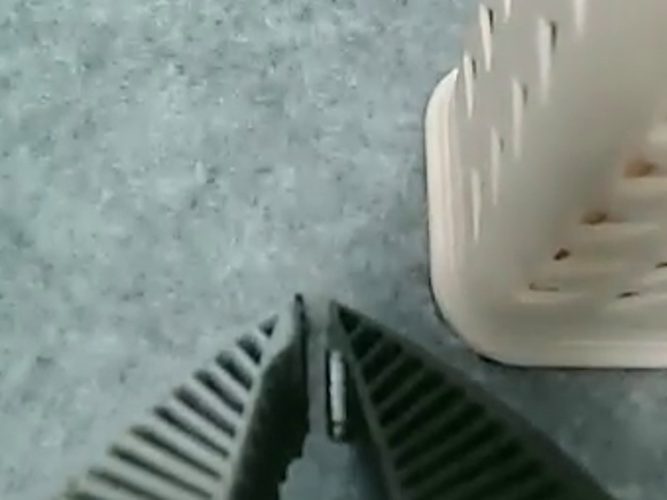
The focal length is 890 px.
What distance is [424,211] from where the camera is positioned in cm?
17.0

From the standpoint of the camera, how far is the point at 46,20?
183 mm

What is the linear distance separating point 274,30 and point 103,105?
0.123ft

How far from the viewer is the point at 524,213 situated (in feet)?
0.398

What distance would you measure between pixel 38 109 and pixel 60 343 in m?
0.047

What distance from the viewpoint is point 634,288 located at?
0.432 ft

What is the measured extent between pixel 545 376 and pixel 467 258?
27mm

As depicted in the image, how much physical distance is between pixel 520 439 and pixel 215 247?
0.281 feet

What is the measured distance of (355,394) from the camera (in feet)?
0.364

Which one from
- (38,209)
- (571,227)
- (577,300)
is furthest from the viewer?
(38,209)

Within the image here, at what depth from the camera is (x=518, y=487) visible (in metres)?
0.089

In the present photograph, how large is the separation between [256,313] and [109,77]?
0.189 ft

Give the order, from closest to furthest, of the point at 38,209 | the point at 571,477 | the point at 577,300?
the point at 571,477
the point at 577,300
the point at 38,209

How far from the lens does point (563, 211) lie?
0.112 metres

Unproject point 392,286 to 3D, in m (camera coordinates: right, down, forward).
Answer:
(0.011, 0.007, 0.165)

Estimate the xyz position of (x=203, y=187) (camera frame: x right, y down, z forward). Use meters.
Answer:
(-0.025, -0.012, 0.171)

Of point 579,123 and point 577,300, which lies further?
point 577,300

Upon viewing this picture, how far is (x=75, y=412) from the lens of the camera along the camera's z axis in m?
0.158

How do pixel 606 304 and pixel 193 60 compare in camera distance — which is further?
pixel 193 60

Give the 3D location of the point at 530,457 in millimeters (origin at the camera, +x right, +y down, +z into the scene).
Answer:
(21, 22, 93)

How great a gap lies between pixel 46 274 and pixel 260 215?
4.0cm

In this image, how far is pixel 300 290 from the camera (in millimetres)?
165
